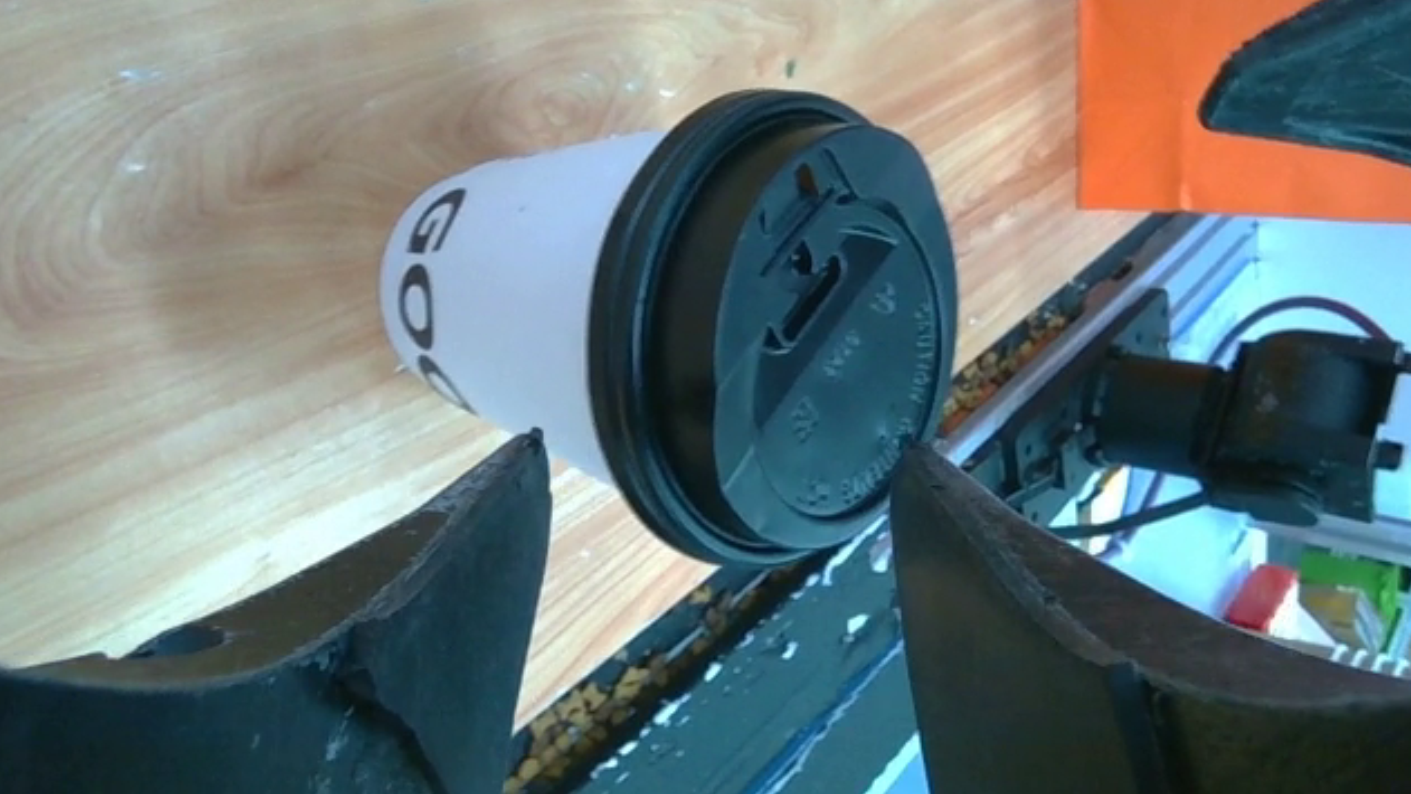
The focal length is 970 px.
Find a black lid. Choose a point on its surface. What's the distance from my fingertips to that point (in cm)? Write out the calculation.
Where the fingertips would meet: at (719, 456), depth ≈ 14.9 cm
Black lid: at (772, 287), depth ≈ 16.2 cm
Ahead = object depth − fingertip depth = 16.2 − 14.9 = 1.3 cm
Right of the fingertips ≈ 0.9 cm
Down from the fingertips ≈ -2.7 cm
Distance = √(ahead² + right² + down²) = √(1.3² + 0.9² + (-2.7)²) = 3.1 cm
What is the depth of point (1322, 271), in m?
0.737
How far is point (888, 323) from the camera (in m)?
0.189
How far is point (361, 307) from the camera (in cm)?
23.3
